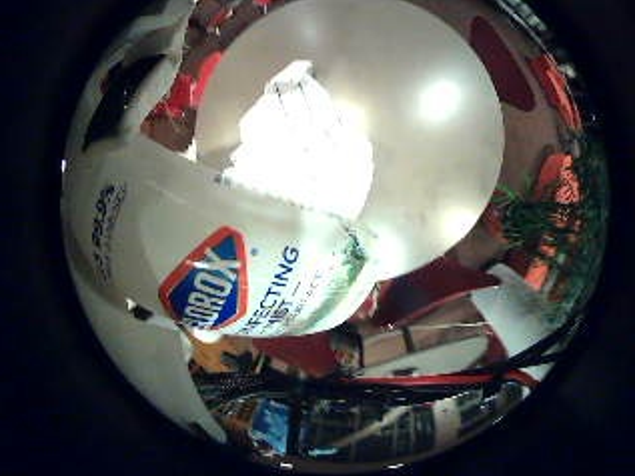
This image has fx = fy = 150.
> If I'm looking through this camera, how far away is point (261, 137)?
0.262 meters
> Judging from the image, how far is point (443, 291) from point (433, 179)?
0.369 meters
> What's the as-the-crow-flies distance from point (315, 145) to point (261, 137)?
0.127 meters
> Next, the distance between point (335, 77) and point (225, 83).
0.341 meters
